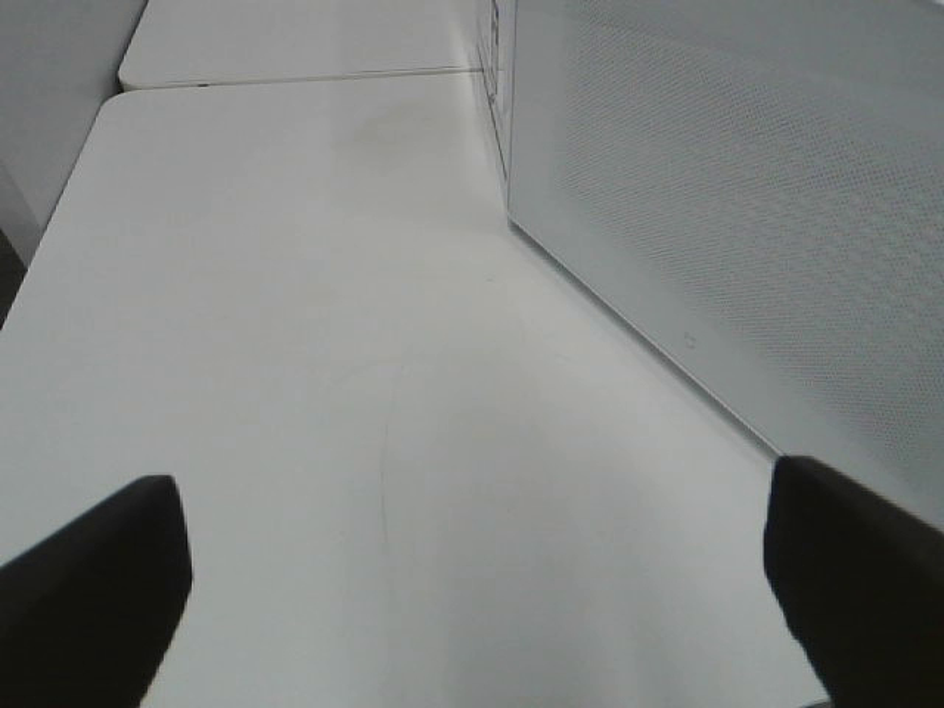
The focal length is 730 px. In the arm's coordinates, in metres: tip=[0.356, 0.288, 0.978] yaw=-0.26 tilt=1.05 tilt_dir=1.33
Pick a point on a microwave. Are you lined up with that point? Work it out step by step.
Microwave: pixel (726, 162)
Going straight down, the gripper lands: below the image
Gap right in the image: about 0.123 m
Gap up in the image: about 0.233 m
Image right, in the arm's axes = (cos(yaw), sin(yaw)) = (cos(-0.26), sin(-0.26)) = (0.966, -0.257)
Image up, in the arm's axes = (-sin(yaw), cos(yaw)) = (0.257, 0.966)
Move = gap right * image right + gap up * image up = 0.123 * (0.966, -0.257) + 0.233 * (0.257, 0.966) = (0.179, 0.193) m
New position = tip + move = (0.356, 0.288) + (0.179, 0.193) = (0.535, 0.481) m
Distance to move = sqrt(0.179^2 + 0.193^2) = 0.263 m
Lined up (within 0.02 m)? 0.263 >= 0.02, so no
